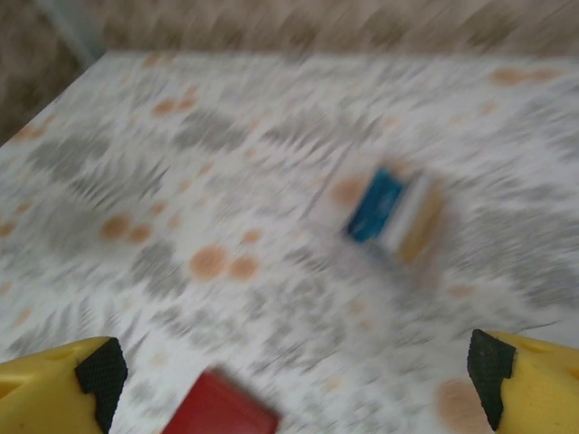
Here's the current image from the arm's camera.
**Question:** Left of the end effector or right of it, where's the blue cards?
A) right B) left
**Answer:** A) right

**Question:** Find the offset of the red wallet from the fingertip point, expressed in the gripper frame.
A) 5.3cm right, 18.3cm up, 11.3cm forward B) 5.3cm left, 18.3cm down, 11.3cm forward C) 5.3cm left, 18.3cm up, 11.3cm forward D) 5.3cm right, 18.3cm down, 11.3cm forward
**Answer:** B) 5.3cm left, 18.3cm down, 11.3cm forward

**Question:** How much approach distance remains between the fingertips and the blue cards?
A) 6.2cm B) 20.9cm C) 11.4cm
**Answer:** B) 20.9cm

